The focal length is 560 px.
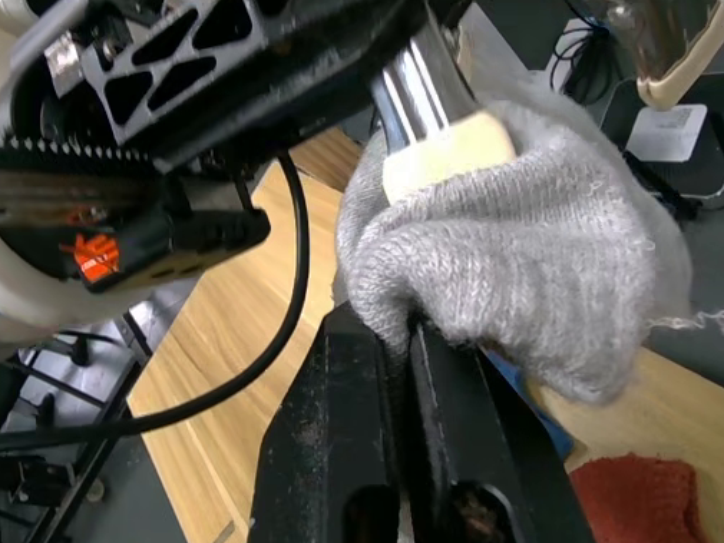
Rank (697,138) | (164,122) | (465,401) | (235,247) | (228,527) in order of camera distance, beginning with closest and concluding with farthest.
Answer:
1. (465,401)
2. (164,122)
3. (235,247)
4. (228,527)
5. (697,138)

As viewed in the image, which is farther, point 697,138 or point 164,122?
point 697,138

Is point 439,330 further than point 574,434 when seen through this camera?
No

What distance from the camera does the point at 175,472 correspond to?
0.49 m

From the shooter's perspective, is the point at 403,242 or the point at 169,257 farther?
the point at 169,257

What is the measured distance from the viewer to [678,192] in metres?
0.90

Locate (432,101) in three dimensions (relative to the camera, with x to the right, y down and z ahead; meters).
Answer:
(0.010, -0.025, 0.081)

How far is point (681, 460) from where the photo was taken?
0.821 ft

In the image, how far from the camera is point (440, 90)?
8.1 centimetres

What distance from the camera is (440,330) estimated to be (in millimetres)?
74

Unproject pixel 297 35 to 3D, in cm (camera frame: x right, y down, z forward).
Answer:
(-0.9, -3.3, 7.7)

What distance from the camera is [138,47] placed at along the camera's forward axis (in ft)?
0.29

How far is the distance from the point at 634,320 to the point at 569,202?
18mm

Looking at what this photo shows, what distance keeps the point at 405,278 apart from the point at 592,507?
9.23 inches

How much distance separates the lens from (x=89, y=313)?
0.13 m

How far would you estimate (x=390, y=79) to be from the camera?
83mm

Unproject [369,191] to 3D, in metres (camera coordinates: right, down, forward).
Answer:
(0.001, -0.013, 0.091)

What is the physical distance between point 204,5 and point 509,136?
0.162ft

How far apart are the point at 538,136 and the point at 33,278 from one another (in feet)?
0.35

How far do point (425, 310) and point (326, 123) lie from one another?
0.156ft

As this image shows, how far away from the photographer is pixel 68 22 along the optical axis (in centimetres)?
9.6

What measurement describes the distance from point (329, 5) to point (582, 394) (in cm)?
6.3

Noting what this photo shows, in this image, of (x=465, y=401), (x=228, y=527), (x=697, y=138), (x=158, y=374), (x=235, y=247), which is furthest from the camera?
(x=697, y=138)
